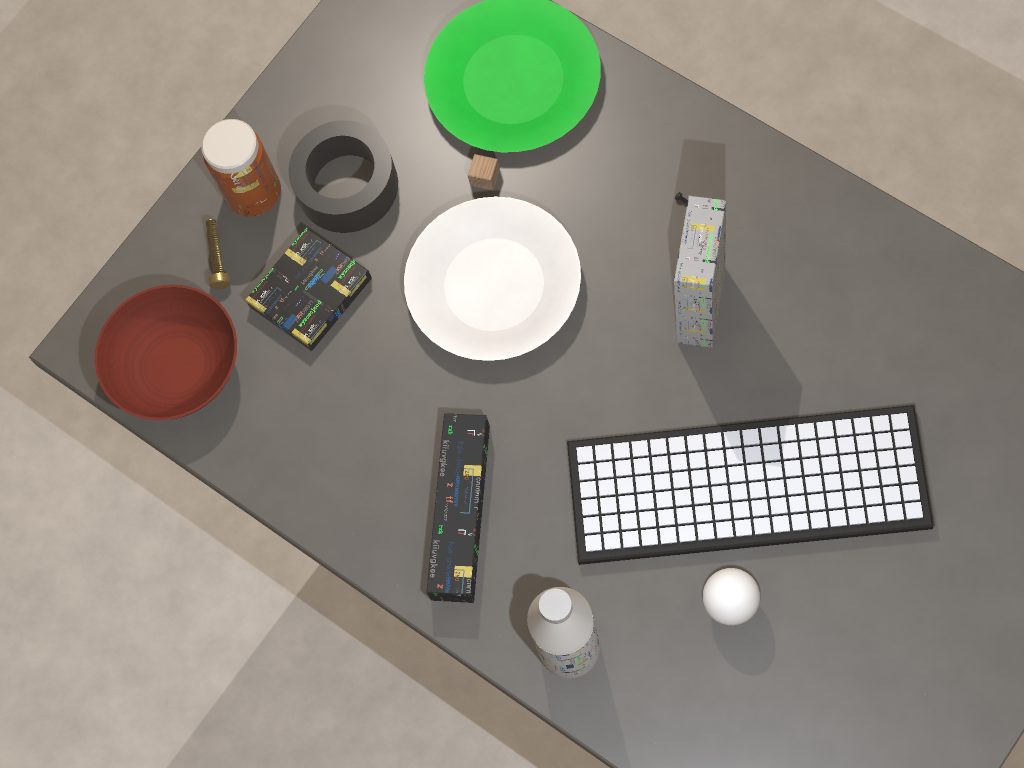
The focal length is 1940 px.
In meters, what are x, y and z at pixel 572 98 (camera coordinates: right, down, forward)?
(0.067, -0.316, 2.150)

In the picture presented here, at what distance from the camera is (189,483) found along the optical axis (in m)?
2.954

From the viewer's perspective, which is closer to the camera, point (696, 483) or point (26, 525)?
point (696, 483)

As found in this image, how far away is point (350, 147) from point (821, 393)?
0.584 m

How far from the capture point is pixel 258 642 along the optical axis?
2.858 meters

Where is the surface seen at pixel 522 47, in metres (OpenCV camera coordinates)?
(0.012, -0.379, 2.186)

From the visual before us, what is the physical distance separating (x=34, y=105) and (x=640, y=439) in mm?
1604

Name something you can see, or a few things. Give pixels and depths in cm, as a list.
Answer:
- plate [492, 278]: 209.2 cm
- bottle [564, 632]: 180.1 cm

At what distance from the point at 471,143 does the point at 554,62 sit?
139 millimetres

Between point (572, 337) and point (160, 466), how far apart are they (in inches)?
43.30

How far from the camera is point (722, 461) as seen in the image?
1.983 metres

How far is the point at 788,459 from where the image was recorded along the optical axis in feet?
6.497

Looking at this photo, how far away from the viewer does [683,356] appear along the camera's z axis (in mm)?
2045

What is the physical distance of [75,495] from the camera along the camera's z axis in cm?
296.5

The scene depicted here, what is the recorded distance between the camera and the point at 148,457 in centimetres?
297.5

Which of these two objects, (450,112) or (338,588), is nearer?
(450,112)

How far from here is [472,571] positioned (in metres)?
1.953

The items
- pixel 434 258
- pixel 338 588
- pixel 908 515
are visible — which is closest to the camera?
pixel 908 515
